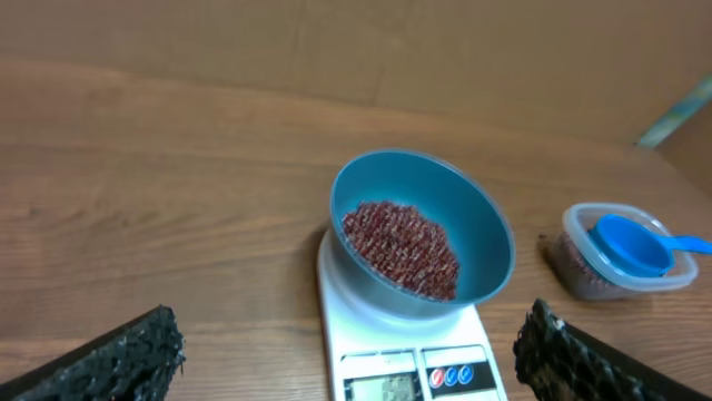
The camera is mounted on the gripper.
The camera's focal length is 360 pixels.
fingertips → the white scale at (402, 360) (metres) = 0.236
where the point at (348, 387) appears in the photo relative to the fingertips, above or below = below
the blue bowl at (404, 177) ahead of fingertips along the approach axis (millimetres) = 281
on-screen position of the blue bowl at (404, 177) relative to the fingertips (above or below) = above
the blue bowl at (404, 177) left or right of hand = right
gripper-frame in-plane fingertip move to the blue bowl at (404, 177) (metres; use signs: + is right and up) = (0.049, -0.072)
